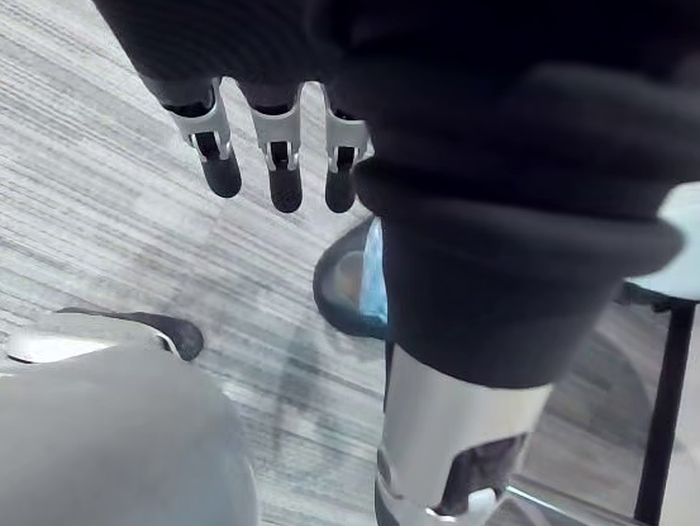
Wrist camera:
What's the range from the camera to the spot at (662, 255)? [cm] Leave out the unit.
5.7
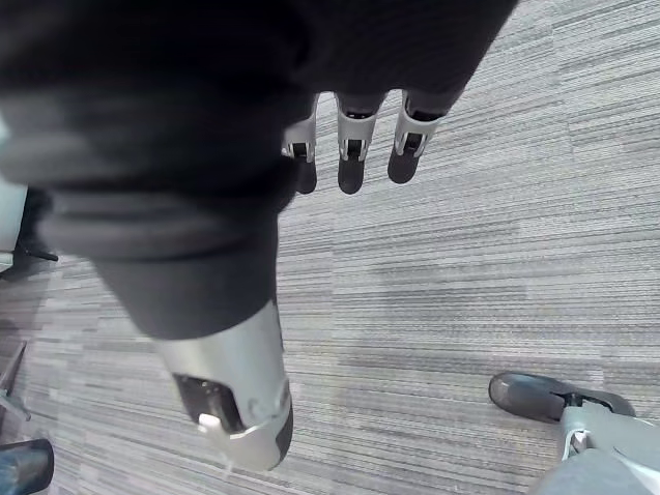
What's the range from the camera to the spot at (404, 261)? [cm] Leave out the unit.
59.9
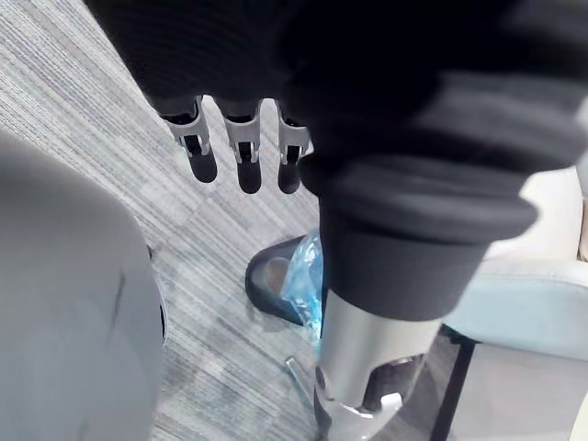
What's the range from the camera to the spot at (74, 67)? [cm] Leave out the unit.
49.9
